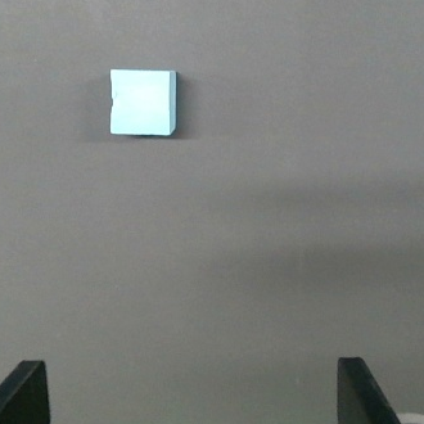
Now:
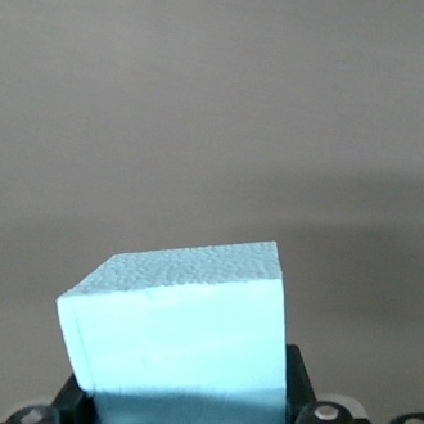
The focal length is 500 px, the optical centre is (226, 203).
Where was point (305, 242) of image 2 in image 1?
[419, 116]
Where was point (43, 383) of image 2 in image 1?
[234, 236]
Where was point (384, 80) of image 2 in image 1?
out of view
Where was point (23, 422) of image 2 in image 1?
on the gripper
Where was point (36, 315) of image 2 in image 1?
[231, 185]
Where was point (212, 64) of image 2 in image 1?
out of view
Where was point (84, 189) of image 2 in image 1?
[268, 89]
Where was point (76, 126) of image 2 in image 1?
[264, 44]
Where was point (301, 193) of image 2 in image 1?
[417, 81]
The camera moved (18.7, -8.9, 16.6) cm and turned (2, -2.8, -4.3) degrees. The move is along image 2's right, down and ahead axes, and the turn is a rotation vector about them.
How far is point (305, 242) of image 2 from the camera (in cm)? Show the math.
Match in image 1: (419, 116)
Lens distortion: small
With the camera's turn undone = (419, 116) rotated by (-2, 2.8, 4.3) degrees = (452, 148)
Parallax in x = 452 - 305 = 147 px
Pixels from centre = 452 - 226 = 226 px
Depth = (focal length * move right - pixels from centre * move ahead) / parallax = (500 * 18.7 - 226 * 16.6) / 147 = (9350 - 3751.6) / 147 = 5598.4 / 147 = 38.1 cm
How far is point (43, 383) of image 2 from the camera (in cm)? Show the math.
Match in image 1: (234, 236)
Lens distortion: small
With the camera's turn undone = (234, 236) rotated by (-2, 2.8, 4.3) degrees = (255, 255)
Parallax in x = 255 - 43 = 212 px
Pixels from centre = 255 - 226 = 29 px
Depth = (focal length * move right - pixels from centre * move ahead) / parallax = (500 * 18.7 - 29 * 16.6) / 212 = (9350 - 481.4) / 212 = 8868.6 / 212 = 41.8 cm
